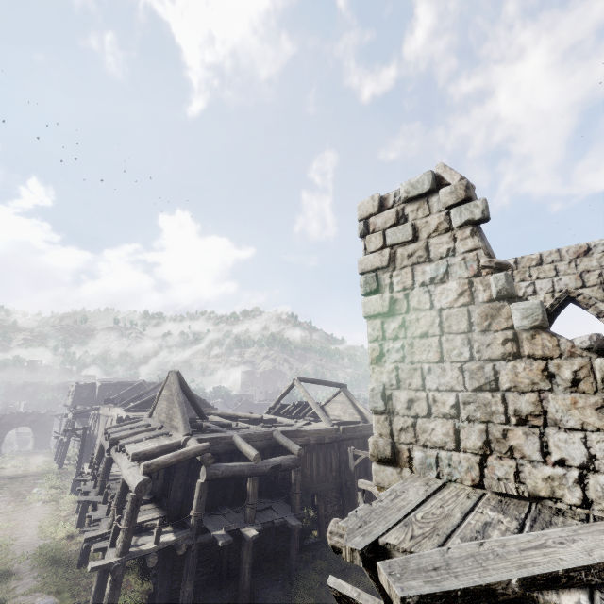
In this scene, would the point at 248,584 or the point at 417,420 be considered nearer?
the point at 417,420

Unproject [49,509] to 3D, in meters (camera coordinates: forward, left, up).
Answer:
(20.09, 16.80, -13.78)

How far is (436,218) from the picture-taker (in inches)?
202

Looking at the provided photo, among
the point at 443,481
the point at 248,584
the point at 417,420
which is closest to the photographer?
the point at 443,481

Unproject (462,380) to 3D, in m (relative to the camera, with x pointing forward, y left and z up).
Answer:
(4.40, -2.35, -1.15)

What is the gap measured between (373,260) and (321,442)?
50.2 ft

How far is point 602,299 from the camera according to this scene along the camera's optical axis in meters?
7.62

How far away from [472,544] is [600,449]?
211 centimetres

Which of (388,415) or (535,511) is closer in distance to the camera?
(535,511)

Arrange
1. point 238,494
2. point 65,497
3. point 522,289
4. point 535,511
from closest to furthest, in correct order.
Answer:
point 535,511, point 522,289, point 238,494, point 65,497

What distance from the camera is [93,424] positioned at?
3288 cm

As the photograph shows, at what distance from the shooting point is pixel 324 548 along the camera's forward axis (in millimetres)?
15695

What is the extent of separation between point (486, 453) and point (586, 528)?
4.57 ft

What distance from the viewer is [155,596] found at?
39.8 feet

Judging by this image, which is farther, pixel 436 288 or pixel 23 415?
pixel 23 415

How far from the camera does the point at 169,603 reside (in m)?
11.8

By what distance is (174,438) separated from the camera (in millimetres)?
14859

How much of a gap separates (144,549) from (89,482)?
9877 millimetres

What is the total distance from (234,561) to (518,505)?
14.8 meters

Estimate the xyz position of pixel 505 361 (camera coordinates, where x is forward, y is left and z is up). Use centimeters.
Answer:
(411, -277, -82)

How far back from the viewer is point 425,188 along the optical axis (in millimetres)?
5266

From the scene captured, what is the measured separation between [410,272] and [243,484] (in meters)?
14.2

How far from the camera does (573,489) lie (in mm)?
3457
